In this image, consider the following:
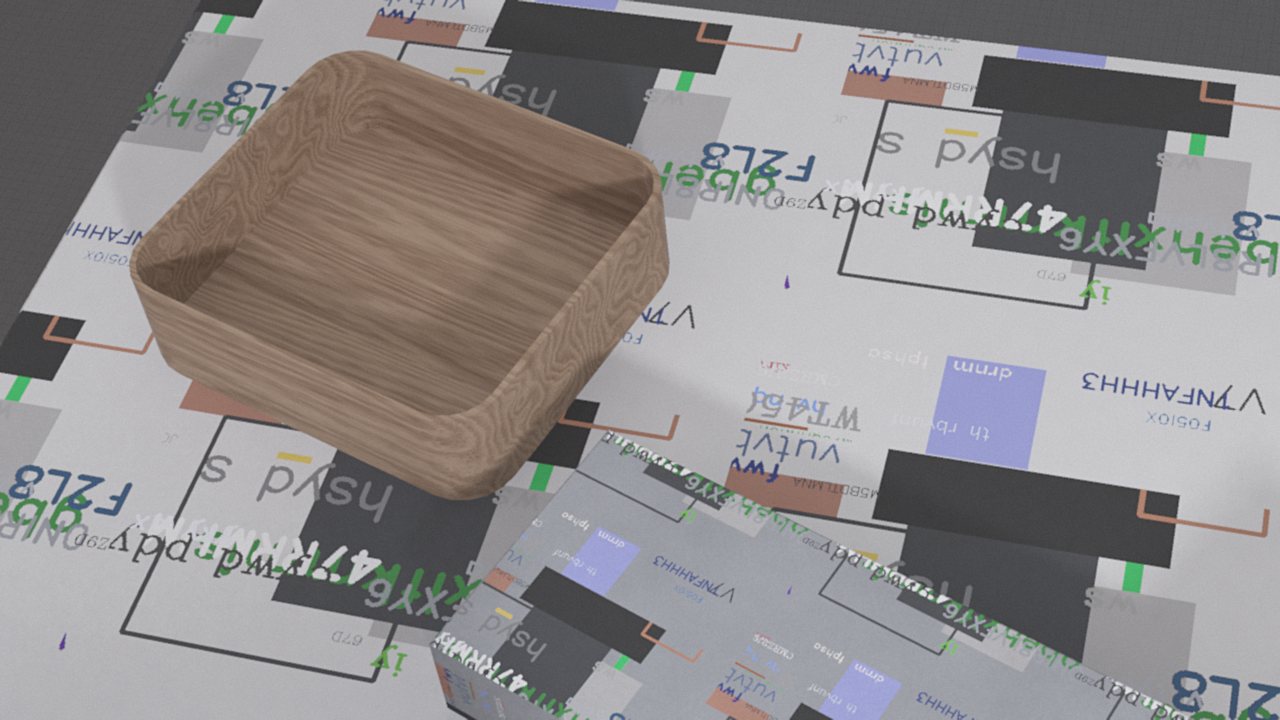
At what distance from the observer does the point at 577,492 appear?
0.58 meters

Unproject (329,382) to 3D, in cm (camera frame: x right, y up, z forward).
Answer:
(-8.8, -0.6, 61.1)

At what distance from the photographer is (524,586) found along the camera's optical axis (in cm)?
56.2

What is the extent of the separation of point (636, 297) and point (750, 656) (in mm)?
149

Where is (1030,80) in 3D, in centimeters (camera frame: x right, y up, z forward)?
(12.9, 9.2, 71.4)

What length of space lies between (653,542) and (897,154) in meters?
0.19

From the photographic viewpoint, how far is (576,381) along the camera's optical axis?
64.0 centimetres

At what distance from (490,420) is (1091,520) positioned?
169 mm

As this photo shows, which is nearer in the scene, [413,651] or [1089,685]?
[1089,685]

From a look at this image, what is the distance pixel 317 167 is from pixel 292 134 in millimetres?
20

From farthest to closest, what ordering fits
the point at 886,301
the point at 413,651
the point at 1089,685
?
the point at 886,301 → the point at 413,651 → the point at 1089,685

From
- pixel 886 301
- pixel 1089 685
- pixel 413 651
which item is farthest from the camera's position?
pixel 886 301

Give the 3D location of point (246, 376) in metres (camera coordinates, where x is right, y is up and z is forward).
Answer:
(-0.116, -0.005, 0.638)

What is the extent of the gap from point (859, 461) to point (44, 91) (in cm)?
142.2

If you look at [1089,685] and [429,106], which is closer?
[1089,685]

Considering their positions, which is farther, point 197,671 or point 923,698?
point 197,671

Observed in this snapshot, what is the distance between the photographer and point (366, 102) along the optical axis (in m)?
0.71

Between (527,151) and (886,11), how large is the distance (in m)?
1.23

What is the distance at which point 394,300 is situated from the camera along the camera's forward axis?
671 mm

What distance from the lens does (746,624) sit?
0.55 metres

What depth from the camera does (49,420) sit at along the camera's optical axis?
0.66 meters

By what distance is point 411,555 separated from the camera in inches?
24.11

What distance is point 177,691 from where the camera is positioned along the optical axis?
0.59m
